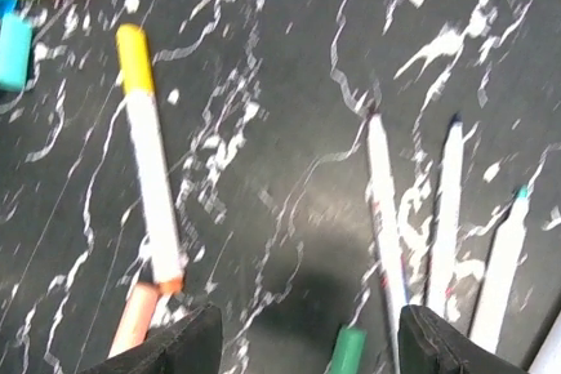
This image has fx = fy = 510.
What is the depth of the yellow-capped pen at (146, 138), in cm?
23.4
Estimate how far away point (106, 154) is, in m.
0.24
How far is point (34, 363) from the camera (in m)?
0.24
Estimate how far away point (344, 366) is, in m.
0.23
